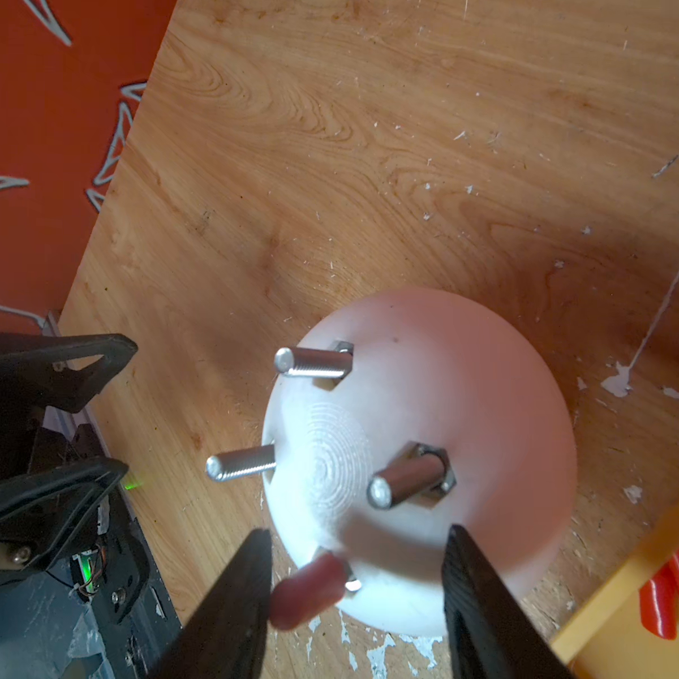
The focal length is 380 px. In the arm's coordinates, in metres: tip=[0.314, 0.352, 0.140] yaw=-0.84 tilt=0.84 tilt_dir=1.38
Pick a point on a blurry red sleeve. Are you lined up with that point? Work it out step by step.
Blurry red sleeve: at (304, 589)
Where the gripper would land if it went straight down: (375, 540)
Gap right in the image ≈ -0.011 m
Gap up in the image ≈ -0.009 m
Image right, in the arm's axes = (cos(yaw), sin(yaw)) = (cos(-0.84), sin(-0.84)) = (0.667, -0.745)
Image up, in the arm's axes = (-sin(yaw), cos(yaw)) = (0.745, 0.667)
Move = gap right × image right + gap up × image up = -0.011 × (0.667, -0.745) + (-0.009) × (0.745, 0.667) = (-0.014, 0.002) m
Target = tip + move = (0.314, 0.352) + (-0.014, 0.002) = (0.300, 0.354) m
Distance to move = √((-0.014)² + 0.002²) = 0.014 m
Lined up (within 0.02 m)? 0.014 < 0.02, so yes
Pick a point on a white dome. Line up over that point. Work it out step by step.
White dome: at (473, 411)
Where the gripper would land if it went straight down: (375, 540)
Gap right in the image ≈ 0.023 m
Gap up in the image ≈ 0.032 m
Image right, in the arm's axes = (cos(yaw), sin(yaw)) = (cos(-0.84), sin(-0.84)) = (0.667, -0.745)
Image up, in the arm's axes = (-sin(yaw), cos(yaw)) = (0.745, 0.667)
Move = gap right × image right + gap up × image up = 0.023 × (0.667, -0.745) + 0.032 × (0.745, 0.667) = (0.039, 0.004) m
Target = tip + move = (0.314, 0.352) + (0.039, 0.004) = (0.353, 0.356) m
Distance to move = √(0.039² + 0.004²) = 0.039 m
Already lined up (within 0.02 m)? 0.039 ≥ 0.02, so no
